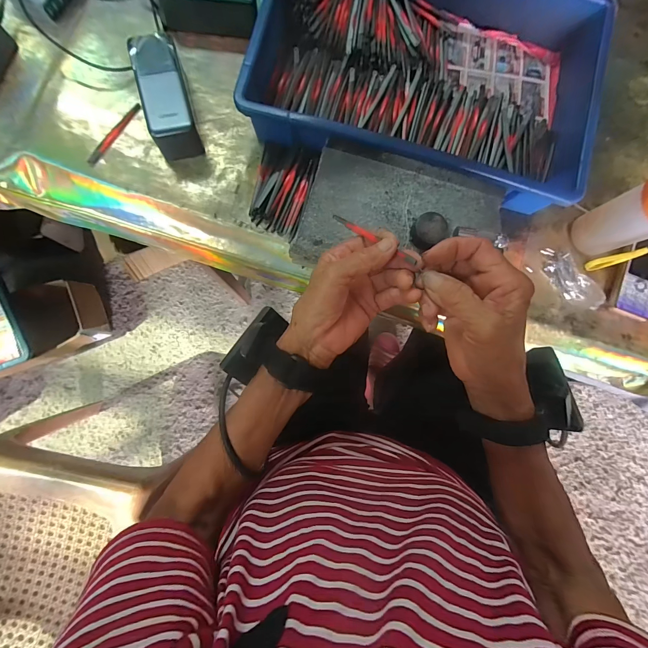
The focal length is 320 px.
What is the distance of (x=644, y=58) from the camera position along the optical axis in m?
0.48

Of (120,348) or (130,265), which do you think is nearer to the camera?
(130,265)

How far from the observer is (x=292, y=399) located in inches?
10.44

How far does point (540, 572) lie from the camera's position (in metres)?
0.27

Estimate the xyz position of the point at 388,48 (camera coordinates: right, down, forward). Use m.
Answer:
(0.084, -0.359, 0.411)

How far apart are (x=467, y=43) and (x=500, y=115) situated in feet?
0.49

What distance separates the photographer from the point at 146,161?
40.9 centimetres

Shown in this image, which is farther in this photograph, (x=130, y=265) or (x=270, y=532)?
(x=130, y=265)

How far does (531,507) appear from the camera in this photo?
260mm

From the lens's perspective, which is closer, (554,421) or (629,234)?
(554,421)

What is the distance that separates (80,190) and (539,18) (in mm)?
664

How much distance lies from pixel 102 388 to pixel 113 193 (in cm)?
68.8

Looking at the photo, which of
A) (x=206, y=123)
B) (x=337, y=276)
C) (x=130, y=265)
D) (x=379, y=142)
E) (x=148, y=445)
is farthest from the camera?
(x=148, y=445)

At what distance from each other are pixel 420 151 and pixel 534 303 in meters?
0.26

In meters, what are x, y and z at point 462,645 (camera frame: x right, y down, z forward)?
(0.074, 0.171, 0.168)

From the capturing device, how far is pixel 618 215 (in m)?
0.40

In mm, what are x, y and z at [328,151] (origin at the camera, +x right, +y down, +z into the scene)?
(5, -205, 375)

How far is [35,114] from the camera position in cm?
41.6

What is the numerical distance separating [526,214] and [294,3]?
40.1 cm

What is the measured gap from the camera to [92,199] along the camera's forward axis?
1.349 ft

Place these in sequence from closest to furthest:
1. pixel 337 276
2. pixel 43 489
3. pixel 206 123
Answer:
pixel 337 276 < pixel 206 123 < pixel 43 489

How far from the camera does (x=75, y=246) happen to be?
85.3cm

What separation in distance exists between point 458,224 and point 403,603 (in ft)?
1.19
